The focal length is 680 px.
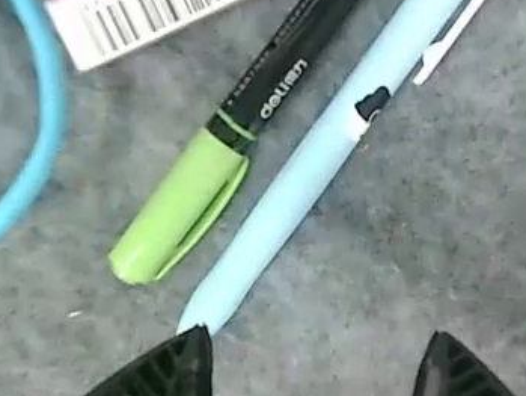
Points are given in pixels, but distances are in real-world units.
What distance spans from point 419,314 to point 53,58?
108mm

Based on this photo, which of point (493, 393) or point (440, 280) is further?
point (440, 280)

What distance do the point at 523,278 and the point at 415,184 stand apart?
0.038 m

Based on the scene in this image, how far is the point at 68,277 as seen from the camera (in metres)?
0.173

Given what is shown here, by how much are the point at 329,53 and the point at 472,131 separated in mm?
39

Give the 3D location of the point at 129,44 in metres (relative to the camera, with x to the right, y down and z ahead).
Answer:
(-0.029, -0.033, 0.151)

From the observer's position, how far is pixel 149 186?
16.8cm

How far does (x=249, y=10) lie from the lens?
0.526ft

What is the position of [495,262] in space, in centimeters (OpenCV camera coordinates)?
(5.9, 1.6, 17.2)

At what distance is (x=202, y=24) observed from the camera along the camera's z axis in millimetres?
161

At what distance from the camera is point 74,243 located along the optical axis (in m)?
0.171

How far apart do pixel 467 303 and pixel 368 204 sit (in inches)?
1.46

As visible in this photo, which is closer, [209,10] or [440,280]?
[209,10]

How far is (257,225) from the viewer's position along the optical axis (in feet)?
0.533

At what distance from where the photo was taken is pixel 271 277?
0.566 feet

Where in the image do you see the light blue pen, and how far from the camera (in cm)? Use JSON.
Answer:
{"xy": [356, 122], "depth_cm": 15.7}

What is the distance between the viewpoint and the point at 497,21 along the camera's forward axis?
0.528 ft

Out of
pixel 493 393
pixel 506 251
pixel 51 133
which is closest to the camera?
pixel 493 393
